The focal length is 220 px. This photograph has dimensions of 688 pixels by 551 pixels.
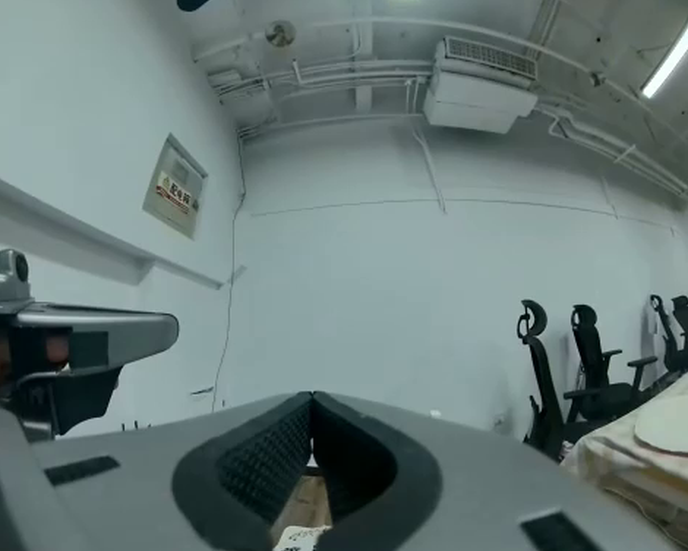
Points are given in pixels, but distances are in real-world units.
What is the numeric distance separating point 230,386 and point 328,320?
0.87 metres

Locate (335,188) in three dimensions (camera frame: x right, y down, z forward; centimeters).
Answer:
(-5.5, -70.7, 174.8)

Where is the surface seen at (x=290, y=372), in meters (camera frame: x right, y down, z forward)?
(-0.357, 0.671, 1.408)

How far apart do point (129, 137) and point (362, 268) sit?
156.0 centimetres

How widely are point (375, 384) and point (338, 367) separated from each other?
0.27m

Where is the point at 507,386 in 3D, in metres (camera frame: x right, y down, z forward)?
(1.185, 0.758, 1.320)

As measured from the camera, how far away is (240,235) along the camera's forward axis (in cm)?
167.9

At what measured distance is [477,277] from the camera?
5.011 ft

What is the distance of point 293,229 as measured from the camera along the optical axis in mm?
1679

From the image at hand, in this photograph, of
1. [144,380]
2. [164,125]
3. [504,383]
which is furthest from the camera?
[504,383]

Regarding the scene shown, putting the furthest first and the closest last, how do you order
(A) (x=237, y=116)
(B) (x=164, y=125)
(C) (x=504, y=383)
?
(A) (x=237, y=116), (C) (x=504, y=383), (B) (x=164, y=125)

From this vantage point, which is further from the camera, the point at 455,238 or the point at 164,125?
the point at 455,238

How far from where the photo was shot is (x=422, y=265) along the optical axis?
1.56 meters

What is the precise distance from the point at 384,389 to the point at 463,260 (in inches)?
41.92

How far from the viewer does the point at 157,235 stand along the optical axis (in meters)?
0.87

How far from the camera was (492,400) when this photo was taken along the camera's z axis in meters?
1.30

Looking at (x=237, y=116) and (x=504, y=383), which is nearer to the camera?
(x=504, y=383)

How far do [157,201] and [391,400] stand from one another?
1839 mm

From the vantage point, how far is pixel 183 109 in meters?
1.01

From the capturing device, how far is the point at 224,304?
4.924 feet

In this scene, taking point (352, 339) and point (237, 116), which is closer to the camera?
point (352, 339)

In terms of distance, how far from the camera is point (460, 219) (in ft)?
5.40

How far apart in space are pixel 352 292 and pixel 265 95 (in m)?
1.74
